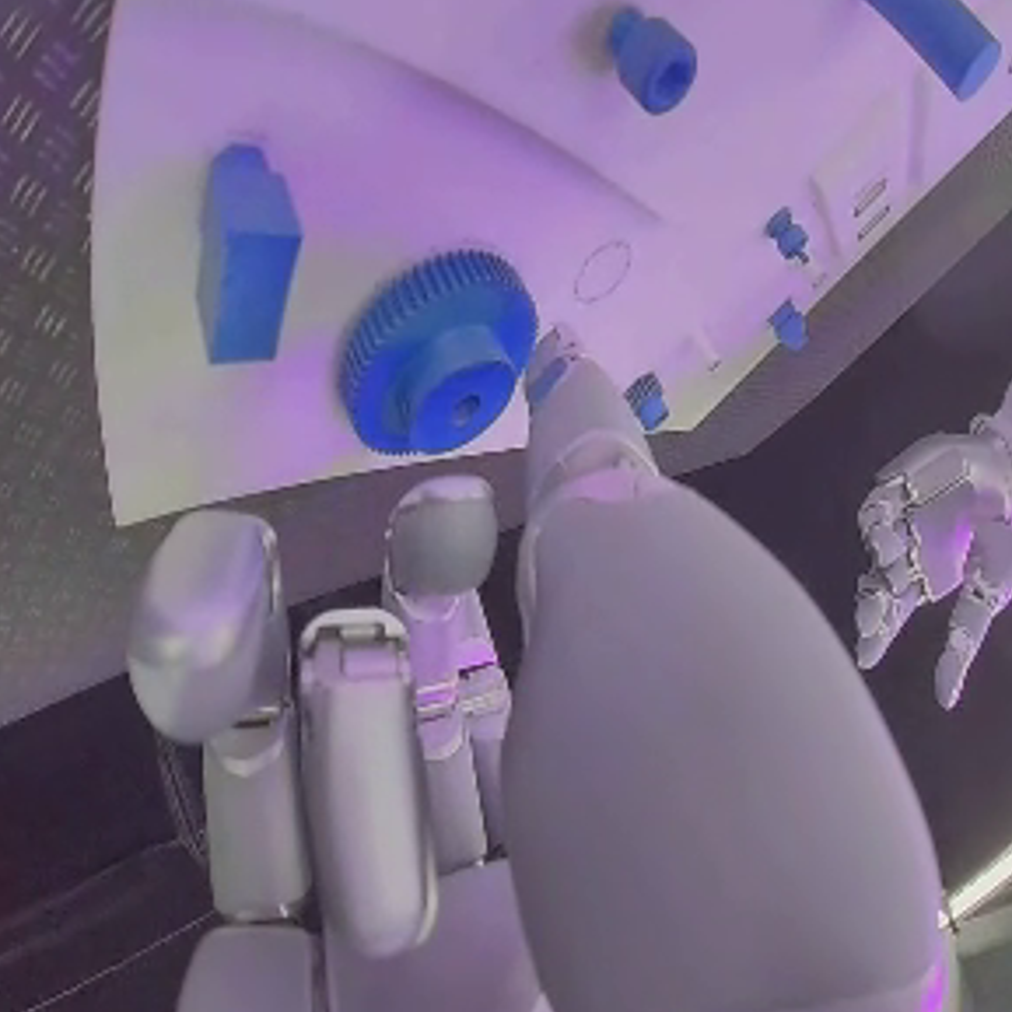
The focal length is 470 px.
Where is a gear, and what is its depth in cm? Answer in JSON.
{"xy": [435, 355], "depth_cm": 11.3}
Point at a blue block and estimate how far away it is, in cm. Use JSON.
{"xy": [246, 250], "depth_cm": 5.2}
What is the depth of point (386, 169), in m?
0.080
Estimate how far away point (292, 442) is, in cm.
12.8
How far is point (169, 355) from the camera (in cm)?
7.7
